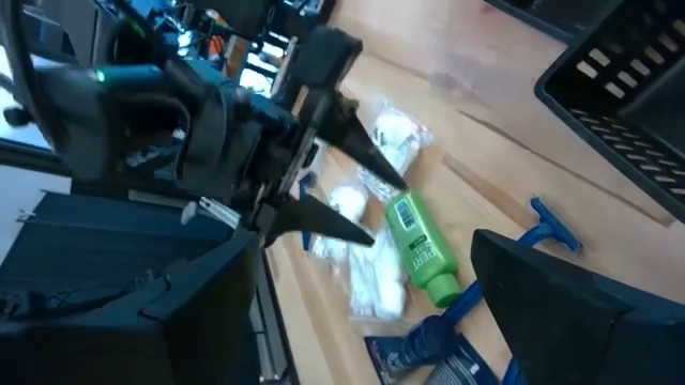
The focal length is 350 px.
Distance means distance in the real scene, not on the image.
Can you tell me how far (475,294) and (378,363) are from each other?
112 millimetres

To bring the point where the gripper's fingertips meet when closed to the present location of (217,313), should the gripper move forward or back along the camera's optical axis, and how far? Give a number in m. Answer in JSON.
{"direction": "back", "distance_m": 0.032}

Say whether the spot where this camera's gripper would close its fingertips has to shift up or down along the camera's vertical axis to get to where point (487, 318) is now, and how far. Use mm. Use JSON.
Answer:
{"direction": "down", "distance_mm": 67}

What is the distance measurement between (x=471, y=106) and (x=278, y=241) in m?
0.393

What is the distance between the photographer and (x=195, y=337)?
68 mm

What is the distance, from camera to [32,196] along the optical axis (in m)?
2.914

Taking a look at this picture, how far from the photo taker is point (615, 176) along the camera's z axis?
188 millimetres

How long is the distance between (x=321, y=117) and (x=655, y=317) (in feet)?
0.663

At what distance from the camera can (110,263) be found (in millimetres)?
2600

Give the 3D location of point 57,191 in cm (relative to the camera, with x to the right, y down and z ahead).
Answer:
(-247.3, 1.2, 301.8)

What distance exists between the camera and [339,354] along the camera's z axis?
0.367 m

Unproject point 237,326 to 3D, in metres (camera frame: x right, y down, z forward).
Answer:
(-0.027, 0.035, 0.089)

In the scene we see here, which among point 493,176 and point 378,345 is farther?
point 378,345

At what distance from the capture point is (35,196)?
292.4cm

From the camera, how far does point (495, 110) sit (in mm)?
265

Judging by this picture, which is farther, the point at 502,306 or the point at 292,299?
the point at 292,299

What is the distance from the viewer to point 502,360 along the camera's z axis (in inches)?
8.65

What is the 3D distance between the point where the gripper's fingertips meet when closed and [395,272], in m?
0.194

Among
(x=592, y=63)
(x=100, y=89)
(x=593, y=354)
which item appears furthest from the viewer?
(x=100, y=89)

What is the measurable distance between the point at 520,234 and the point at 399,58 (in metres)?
0.245

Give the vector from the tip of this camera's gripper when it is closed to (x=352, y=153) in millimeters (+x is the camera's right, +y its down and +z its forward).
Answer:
(-3, -44, 133)

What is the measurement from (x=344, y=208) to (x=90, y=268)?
286.9 cm

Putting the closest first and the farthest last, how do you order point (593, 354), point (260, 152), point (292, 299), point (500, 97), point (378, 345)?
point (593, 354) < point (260, 152) < point (500, 97) < point (378, 345) < point (292, 299)

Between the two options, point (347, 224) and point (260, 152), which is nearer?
point (260, 152)

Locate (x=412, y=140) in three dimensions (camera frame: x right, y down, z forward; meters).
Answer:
(0.065, -0.045, 0.317)

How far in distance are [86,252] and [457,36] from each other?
123.34 inches

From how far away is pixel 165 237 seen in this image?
2930 millimetres
